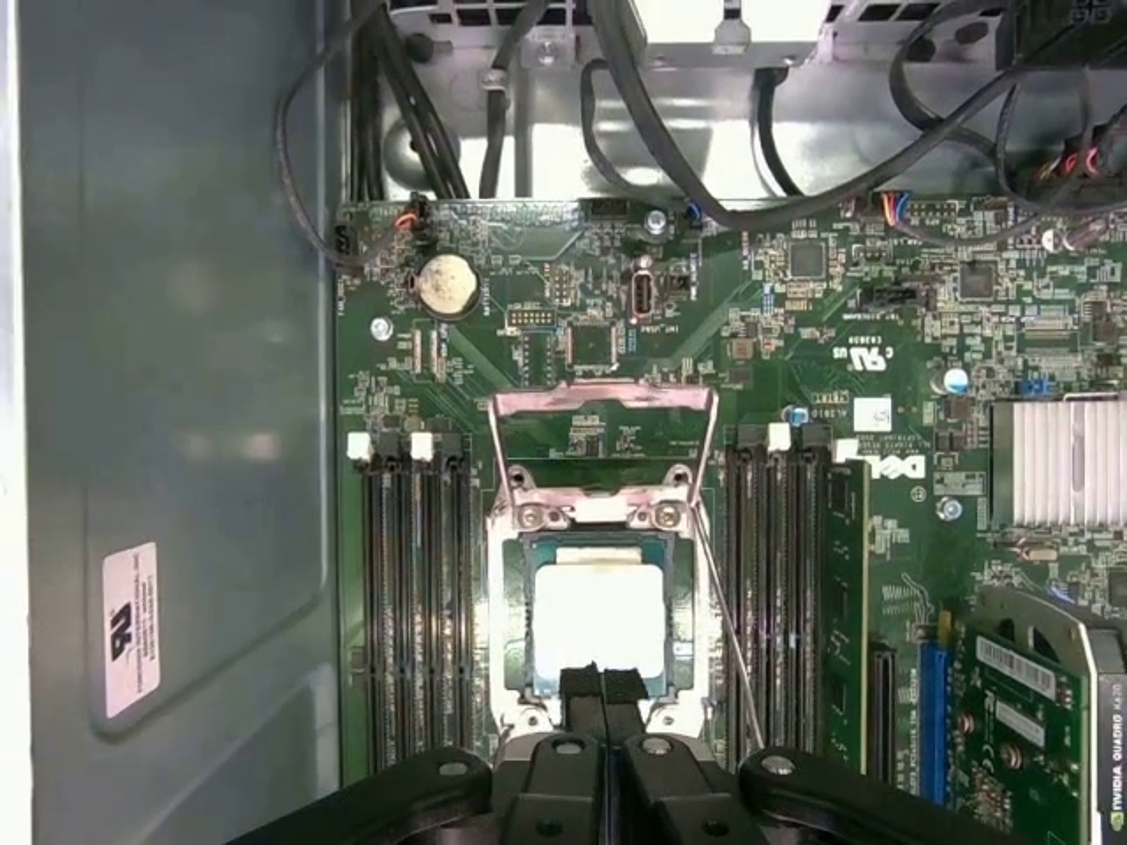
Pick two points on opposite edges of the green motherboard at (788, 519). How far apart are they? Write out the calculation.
Actual span ≈ 26.8 cm
Opposite edges: (338, 513), (1115, 524)
Span in the image = sqrt((1115 - 338)^2 + (524 - 513)^2) = 777 px
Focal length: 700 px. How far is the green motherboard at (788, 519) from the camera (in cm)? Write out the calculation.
Distance = focal length * actual span / span in the image = 700 * 26.8 / 777 = 24.1 cm
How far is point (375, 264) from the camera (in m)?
0.24
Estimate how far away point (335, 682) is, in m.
0.25
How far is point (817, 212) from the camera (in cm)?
23.8
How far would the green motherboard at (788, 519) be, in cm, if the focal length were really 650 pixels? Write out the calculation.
Distance = focal length * actual span / span in the image = 650 * 26.8 / 777 = 22.4 cm
